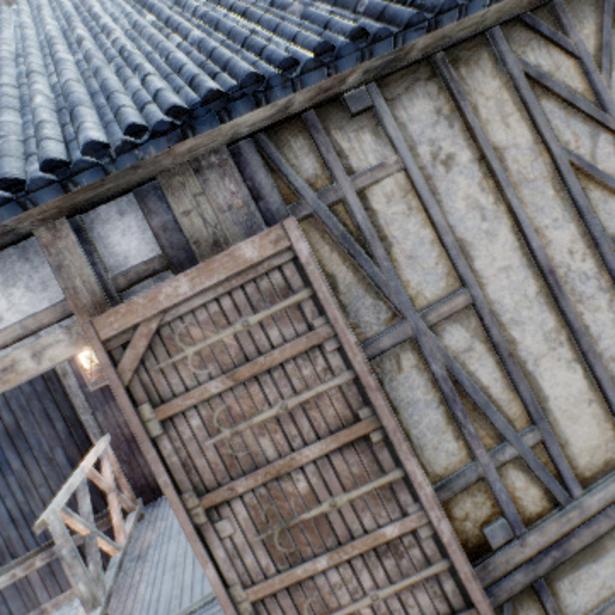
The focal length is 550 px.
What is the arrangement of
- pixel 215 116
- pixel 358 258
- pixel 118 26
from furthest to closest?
1. pixel 118 26
2. pixel 358 258
3. pixel 215 116

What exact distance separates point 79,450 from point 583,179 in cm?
761

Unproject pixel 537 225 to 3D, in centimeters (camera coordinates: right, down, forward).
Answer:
(139, -51, 331)

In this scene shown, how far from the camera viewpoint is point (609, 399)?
11.0 ft

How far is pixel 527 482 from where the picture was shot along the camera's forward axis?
129 inches

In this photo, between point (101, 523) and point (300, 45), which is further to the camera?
point (101, 523)

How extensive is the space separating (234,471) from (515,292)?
1907 millimetres

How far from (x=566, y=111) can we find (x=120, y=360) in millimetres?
3019

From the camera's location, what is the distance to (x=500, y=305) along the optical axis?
10.7ft

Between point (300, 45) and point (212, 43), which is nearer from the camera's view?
point (300, 45)

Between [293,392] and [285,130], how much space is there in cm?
146

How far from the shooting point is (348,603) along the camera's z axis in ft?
9.23

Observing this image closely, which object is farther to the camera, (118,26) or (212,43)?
(118,26)

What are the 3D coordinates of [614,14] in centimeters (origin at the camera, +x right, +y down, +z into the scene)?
(198, -190, 341)

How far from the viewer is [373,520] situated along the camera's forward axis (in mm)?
2756

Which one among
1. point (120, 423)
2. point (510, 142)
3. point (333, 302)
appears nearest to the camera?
point (333, 302)

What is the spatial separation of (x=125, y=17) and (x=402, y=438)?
3.38m

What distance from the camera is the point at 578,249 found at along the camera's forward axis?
3.36 meters

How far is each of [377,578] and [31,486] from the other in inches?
276

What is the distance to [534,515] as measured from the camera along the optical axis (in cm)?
329

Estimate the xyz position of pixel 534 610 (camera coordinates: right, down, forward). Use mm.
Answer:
(1284, 1704, 3291)

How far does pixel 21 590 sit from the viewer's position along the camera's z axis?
806 centimetres

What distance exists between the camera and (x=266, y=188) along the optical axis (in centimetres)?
298
